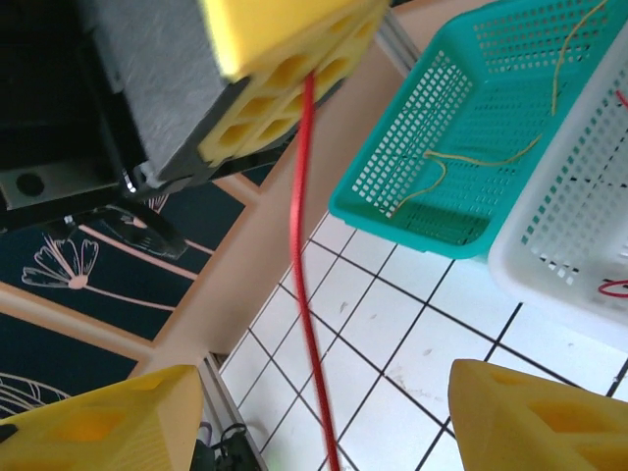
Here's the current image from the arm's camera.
Of point (247,291) and point (600,351), the camera is farther from point (247,291).
Of point (500,93) and point (125,343), the one with the larger depth is point (125,343).
Point (223,256) and point (247,291) are 0.091 metres apart.
Comparing point (26,82) and point (492,50), the more distant object is point (492,50).
The actual distance between point (492,50) and point (125,343) is close to 0.766 metres.
